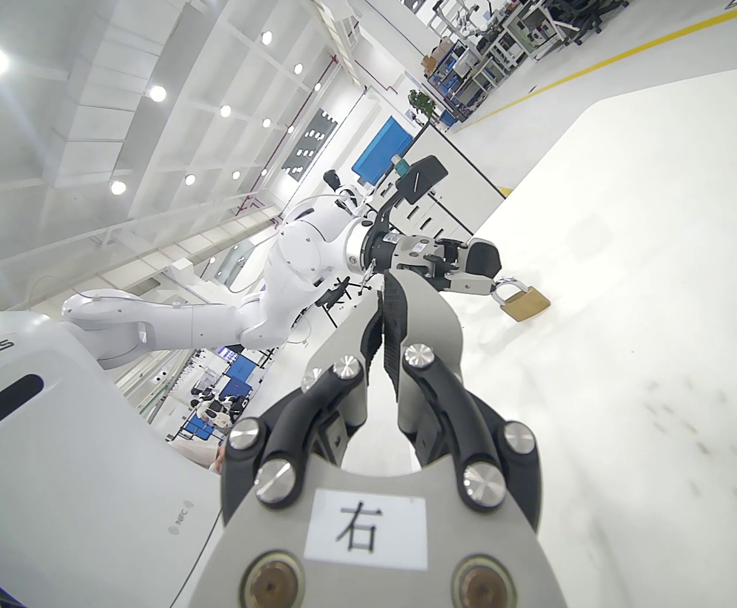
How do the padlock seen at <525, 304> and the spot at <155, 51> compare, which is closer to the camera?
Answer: the padlock seen at <525, 304>
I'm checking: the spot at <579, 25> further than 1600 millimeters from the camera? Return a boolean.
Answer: true
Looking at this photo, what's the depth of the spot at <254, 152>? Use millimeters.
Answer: 5264 millimeters
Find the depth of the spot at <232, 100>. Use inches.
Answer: 157.4 inches
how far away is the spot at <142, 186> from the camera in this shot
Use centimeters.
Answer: 369.1 centimeters
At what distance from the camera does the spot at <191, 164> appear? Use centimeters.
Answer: 419.6 centimeters
